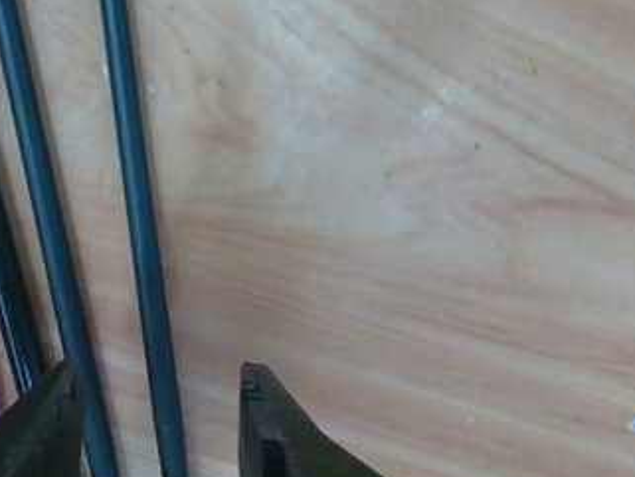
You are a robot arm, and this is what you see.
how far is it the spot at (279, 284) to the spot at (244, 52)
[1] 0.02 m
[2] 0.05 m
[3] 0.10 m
2
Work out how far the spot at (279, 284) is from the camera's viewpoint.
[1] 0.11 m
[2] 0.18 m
2
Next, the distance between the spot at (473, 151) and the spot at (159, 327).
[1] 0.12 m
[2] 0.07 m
2
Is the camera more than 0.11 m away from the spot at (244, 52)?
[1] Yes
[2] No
1
